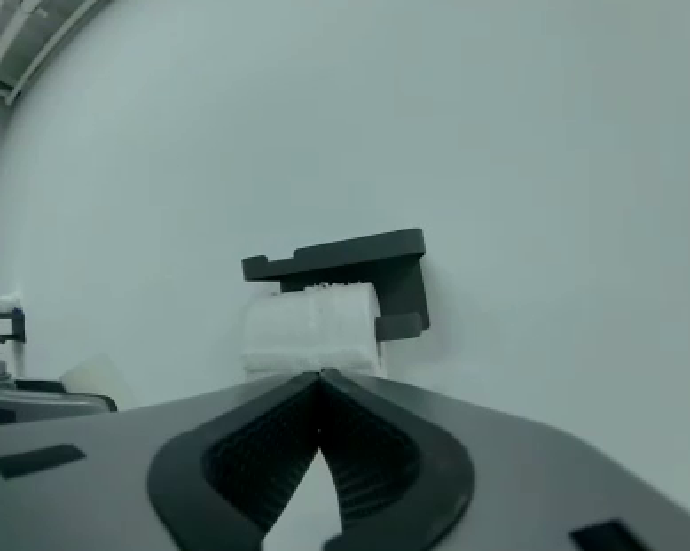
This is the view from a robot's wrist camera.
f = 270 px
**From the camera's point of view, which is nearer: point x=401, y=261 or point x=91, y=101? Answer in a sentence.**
Between point x=401, y=261 and point x=91, y=101, the one that comes first in depth is point x=401, y=261.

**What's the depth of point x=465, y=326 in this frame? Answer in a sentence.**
The range from the camera to point x=465, y=326 is 29.5 cm.

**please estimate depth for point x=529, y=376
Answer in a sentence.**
The camera depth at point x=529, y=376 is 28.0 cm.

